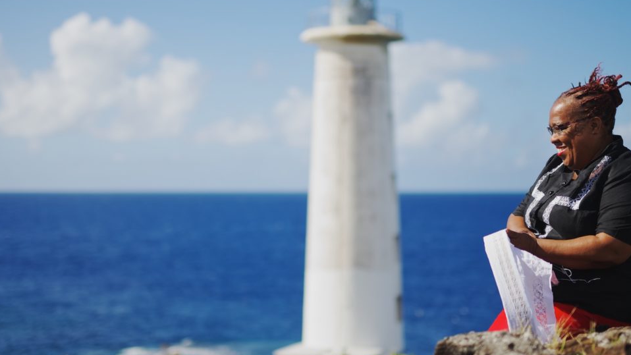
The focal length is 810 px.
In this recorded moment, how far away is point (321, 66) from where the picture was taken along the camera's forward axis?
19358mm

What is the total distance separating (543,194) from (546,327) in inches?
25.2

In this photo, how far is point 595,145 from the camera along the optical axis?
3694 millimetres

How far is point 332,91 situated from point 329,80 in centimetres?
29

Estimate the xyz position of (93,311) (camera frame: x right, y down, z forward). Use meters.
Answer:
(-15.78, 9.56, 58.46)

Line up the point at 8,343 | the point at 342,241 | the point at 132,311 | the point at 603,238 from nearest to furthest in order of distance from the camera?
1. the point at 603,238
2. the point at 342,241
3. the point at 8,343
4. the point at 132,311

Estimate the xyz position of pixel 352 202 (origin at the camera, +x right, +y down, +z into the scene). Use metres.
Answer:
(0.87, 0.58, 18.89)

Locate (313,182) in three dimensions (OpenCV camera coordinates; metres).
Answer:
(-0.05, 0.11, 19.47)

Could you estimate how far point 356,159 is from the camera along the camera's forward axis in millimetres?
18899

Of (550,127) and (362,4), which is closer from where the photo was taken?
(550,127)

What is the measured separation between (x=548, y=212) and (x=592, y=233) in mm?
253

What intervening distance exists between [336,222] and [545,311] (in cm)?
1529

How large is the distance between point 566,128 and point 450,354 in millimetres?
1164

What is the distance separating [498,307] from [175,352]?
98.9 feet

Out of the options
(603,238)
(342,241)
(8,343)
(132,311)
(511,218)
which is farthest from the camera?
(132,311)

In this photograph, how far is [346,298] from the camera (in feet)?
61.6

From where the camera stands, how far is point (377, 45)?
760 inches

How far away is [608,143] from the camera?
12.2 feet

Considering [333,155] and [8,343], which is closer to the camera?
[333,155]

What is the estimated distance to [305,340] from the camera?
19.3 meters

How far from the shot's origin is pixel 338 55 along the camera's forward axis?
1919 centimetres

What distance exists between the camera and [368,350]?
61.0 feet

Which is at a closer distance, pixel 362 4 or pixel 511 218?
pixel 511 218
